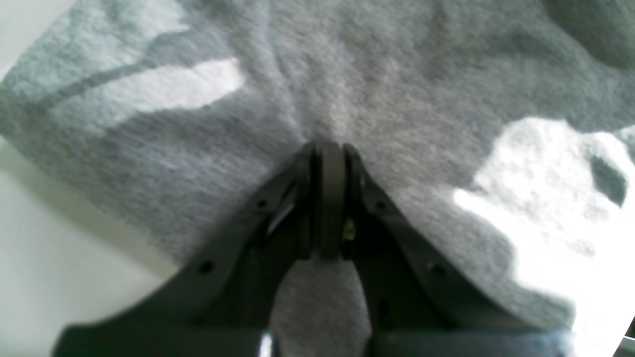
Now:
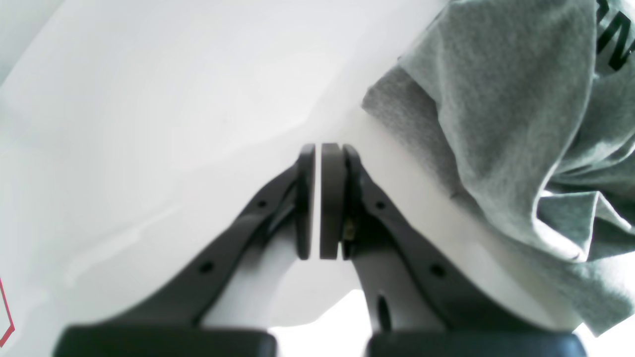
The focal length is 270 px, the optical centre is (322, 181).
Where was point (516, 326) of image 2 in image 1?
on the gripper
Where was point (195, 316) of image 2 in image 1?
on the gripper
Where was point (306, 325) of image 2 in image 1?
out of view
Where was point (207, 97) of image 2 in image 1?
out of view
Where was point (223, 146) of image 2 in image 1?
out of view
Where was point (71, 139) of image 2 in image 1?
out of view
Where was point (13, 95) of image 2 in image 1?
out of view
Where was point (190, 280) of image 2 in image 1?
on the gripper
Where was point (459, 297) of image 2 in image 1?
on the gripper
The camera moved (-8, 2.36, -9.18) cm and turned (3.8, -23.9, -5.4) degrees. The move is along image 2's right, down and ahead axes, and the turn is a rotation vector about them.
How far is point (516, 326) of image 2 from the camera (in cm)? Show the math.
Match in image 1: it moves with the camera, so can't triangulate
Depth ≈ 4.9 cm
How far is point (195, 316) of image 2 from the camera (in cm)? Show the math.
Match in image 1: it moves with the camera, so can't triangulate
Depth ≈ 5.1 cm
